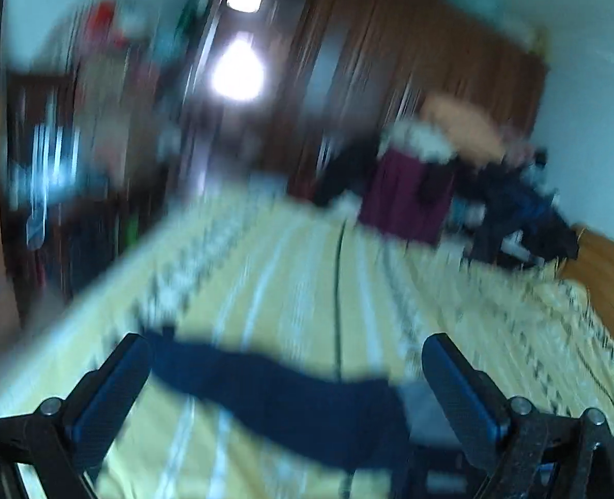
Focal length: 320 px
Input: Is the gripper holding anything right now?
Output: No, it looks empty
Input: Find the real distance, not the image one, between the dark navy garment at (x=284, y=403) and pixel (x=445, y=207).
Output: They're about 1.39 m apart.
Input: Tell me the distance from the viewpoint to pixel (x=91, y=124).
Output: It's roughly 1.14 m from the lens.
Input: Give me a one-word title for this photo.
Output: Bedroom
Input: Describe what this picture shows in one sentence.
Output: A blurry view past two gripper fingers of a bed with a yellow striped cover, a dark navy piece of cloth lying near the front, a pile of clothes toward the back, and brown wooden cabinets behind.
